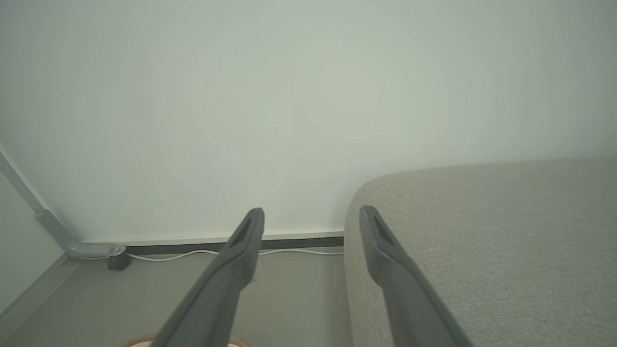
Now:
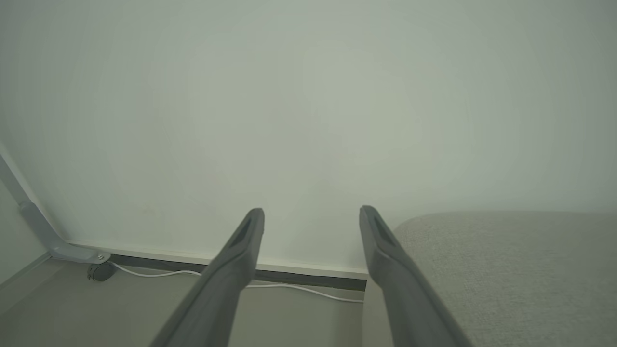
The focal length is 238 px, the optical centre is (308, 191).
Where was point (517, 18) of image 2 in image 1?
[426, 32]
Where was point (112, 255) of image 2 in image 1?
[127, 247]
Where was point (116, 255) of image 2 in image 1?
[131, 247]
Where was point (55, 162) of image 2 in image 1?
[68, 171]
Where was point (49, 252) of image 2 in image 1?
[67, 253]
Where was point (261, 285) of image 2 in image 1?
[263, 252]
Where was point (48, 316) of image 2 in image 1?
[81, 304]
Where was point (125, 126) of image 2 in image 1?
[135, 133]
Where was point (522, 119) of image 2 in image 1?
[439, 102]
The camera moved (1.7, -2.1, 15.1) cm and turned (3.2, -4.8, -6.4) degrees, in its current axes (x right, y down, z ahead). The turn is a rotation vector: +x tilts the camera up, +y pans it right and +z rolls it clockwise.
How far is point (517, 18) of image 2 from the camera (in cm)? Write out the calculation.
Same point in image 1: (426, 32)
Lens distortion: too large to triangulate
Depth by eye ≈ 32.2 cm
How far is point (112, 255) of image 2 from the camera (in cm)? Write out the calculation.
Same point in image 1: (127, 247)
Lens distortion: small
Corrected for the turn = (127, 247) rotated by (-3.2, 4.8, 6.4) degrees = (149, 239)
Shift in x = 149 − 112 = 37 px
Pixels from centre = 149 − 308 = -159 px
Depth = (focal length × move right − pixels from centre × move ahead) ÷ shift = (238 × 1.7 − (-159) × 15.1) ÷ 37 = (404.6 − (-2400.9)) ÷ 37 = 2805.5 ÷ 37 = 75.8 cm
